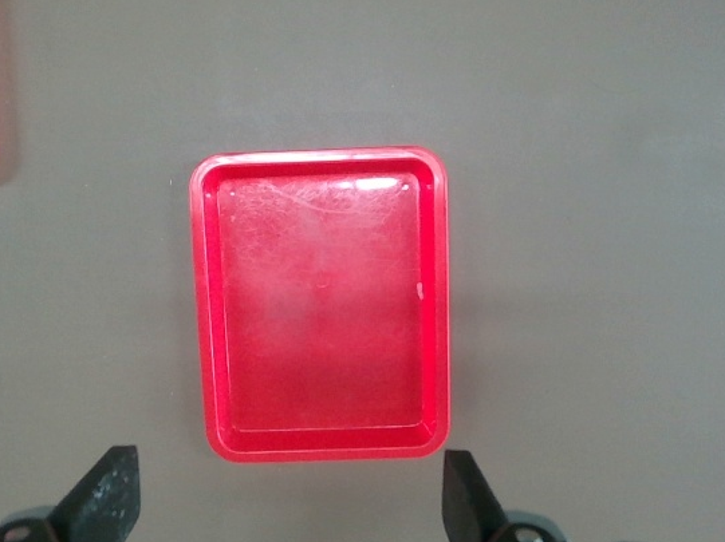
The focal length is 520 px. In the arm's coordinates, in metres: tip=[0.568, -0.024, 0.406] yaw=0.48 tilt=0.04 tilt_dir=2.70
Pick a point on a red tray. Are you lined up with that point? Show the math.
Red tray: pixel (319, 246)
Spot straight below the gripper: (326, 294)
Offset right in the image ≈ -0.006 m
Offset up in the image ≈ 0.053 m
Image right, in the arm's axes = (cos(yaw), sin(yaw)) = (cos(0.48), sin(0.48)) = (0.887, 0.462)
Image up, in the arm's axes = (-sin(yaw), cos(yaw)) = (-0.462, 0.887)
Move = offset right × image right + offset up × image up = -0.006 × (0.887, 0.462) + 0.053 × (-0.462, 0.887) = (-0.030, 0.044) m
New position = tip + move = (0.568, -0.024) + (-0.030, 0.044) = (0.538, 0.020) m
Length of the move = √((-0.030)² + 0.044²) = 0.053 m
Lined up (within 0.02 m)? 0.053 ≥ 0.02, so no
